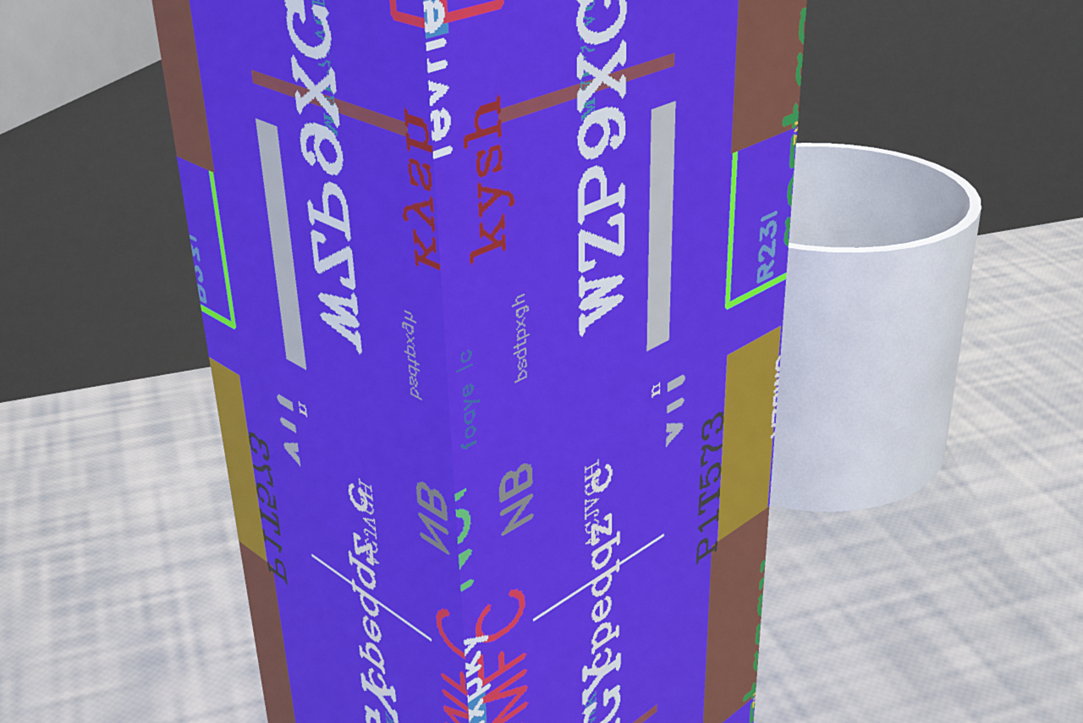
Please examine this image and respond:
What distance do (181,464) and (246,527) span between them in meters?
0.20

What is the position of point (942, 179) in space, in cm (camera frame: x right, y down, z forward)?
(12.3, -5.6, 40.8)

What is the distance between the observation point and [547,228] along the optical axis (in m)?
0.18

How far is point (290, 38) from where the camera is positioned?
0.18 metres

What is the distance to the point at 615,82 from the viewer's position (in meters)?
0.18

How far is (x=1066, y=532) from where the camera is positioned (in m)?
0.39

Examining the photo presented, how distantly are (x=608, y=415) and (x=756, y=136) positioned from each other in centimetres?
5.0

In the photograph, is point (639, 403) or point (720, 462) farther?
point (720, 462)

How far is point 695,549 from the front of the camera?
0.790 ft

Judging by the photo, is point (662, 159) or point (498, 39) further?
point (662, 159)

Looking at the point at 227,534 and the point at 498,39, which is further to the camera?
the point at 227,534

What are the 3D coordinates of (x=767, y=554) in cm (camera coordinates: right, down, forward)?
(6.5, 5.5, 38.0)

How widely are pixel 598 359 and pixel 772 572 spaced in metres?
0.19

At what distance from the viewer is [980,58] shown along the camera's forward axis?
337.0 cm

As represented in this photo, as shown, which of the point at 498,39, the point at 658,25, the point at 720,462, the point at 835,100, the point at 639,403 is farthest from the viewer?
the point at 835,100

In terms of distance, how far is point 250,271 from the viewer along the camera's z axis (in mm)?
209

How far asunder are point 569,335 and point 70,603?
0.23 meters

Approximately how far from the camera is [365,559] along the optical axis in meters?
0.21

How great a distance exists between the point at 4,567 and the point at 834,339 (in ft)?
0.80

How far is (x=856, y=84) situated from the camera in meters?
3.21

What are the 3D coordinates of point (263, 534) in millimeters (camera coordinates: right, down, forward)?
(-50, 31, 240)

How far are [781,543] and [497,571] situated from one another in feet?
0.66

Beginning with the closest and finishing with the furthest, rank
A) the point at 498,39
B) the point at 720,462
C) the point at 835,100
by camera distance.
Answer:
the point at 498,39 → the point at 720,462 → the point at 835,100
